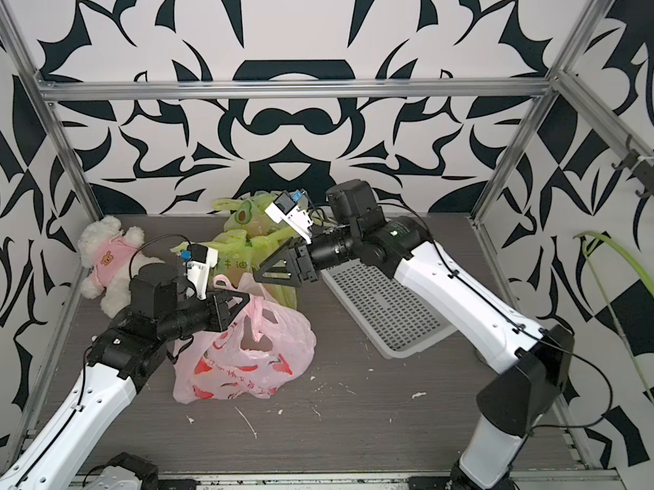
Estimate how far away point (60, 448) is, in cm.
44.0
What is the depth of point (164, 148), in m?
1.097
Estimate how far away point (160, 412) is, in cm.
85.5
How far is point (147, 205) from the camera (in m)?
1.240
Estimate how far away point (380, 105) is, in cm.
99.7
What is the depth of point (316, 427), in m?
0.845
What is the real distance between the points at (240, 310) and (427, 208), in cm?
81.3
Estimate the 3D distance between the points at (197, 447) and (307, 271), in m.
0.465
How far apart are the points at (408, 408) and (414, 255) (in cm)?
47.9
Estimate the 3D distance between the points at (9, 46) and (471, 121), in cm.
108.6
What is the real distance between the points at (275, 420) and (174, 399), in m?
0.214
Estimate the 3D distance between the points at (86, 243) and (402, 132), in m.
0.866
